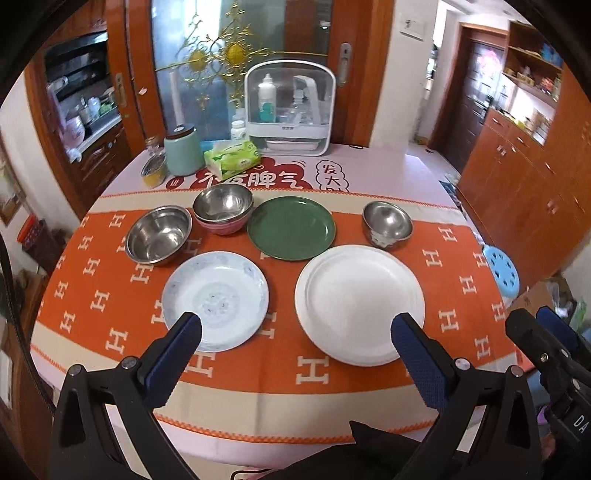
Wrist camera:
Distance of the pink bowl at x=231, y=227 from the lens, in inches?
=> 16.1 inches, roughly.
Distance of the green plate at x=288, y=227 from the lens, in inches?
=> 18.3 inches, roughly.
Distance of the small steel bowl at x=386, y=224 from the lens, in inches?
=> 17.8 inches, roughly.
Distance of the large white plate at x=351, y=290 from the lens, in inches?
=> 15.1 inches, roughly.
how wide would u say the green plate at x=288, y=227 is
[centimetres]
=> Around 17.7 centimetres across.
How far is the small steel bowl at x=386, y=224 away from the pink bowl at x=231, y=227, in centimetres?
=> Straight line: 31.7 centimetres.
